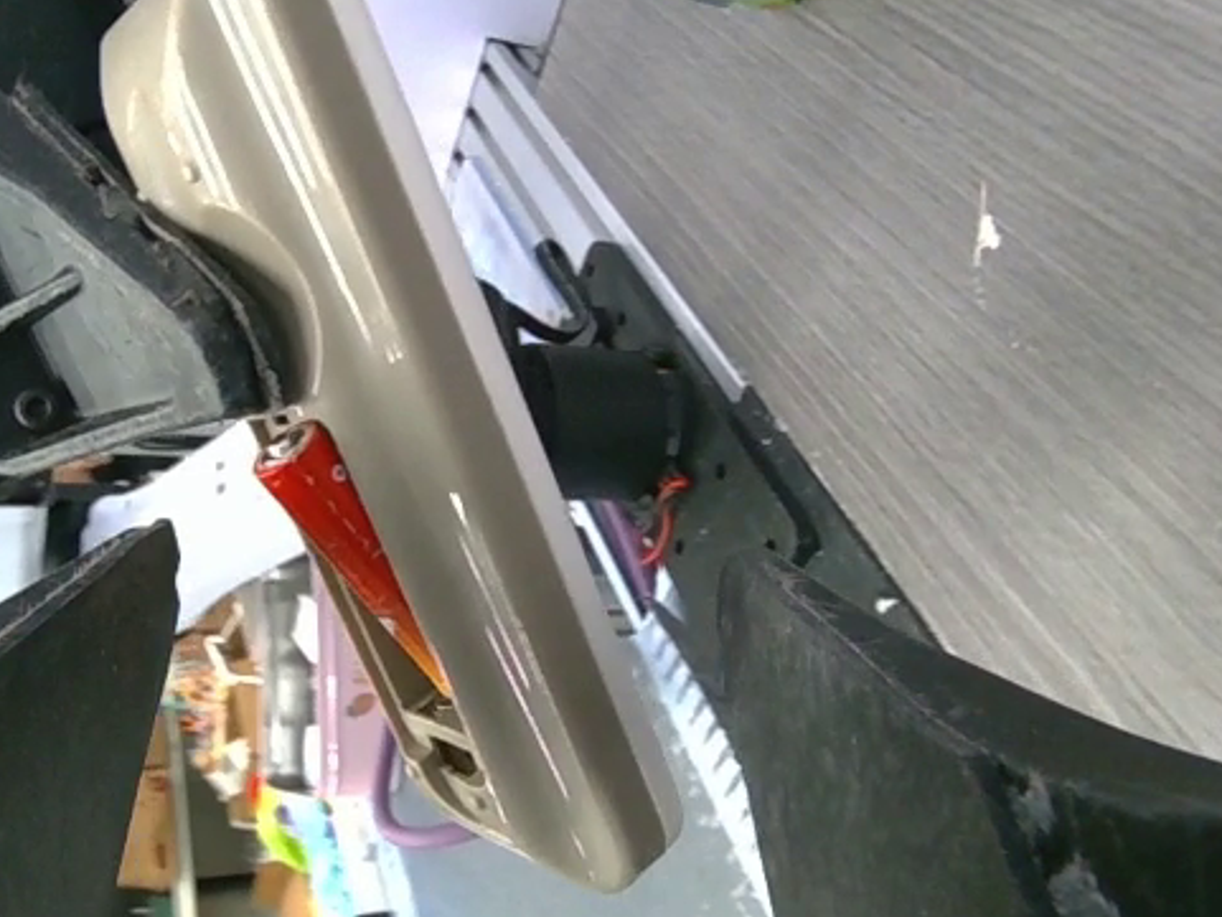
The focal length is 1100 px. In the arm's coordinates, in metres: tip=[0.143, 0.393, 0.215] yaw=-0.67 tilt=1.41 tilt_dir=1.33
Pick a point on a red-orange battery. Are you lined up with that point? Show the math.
Red-orange battery: pixel (346, 539)
Going straight down, the gripper lands at: (443, 559)
Error right in the image ≈ 0.005 m (as if seen from straight overhead; perspective puts the point's pixel left of the landing spot)
Error up in the image ≈ 0.002 m
Image right, in the arm's axes = (cos(yaw), sin(yaw)) = (cos(-0.67), sin(-0.67)) = (0.784, -0.621)
Image up, in the arm's axes = (-sin(yaw), cos(yaw)) = (0.621, 0.784)
Move = error right × image right + error up × image up = 0.005 × (0.784, -0.621) + 0.002 × (0.621, 0.784) = (0.005, -0.002) m
New position = tip + move = (0.143, 0.393) + (0.005, -0.002) = (0.148, 0.391) m
Length of the move = √(0.005² + (-0.002)²) = 0.005 m
Lined up (within 0.02 m)? 0.005 < 0.02, so yes
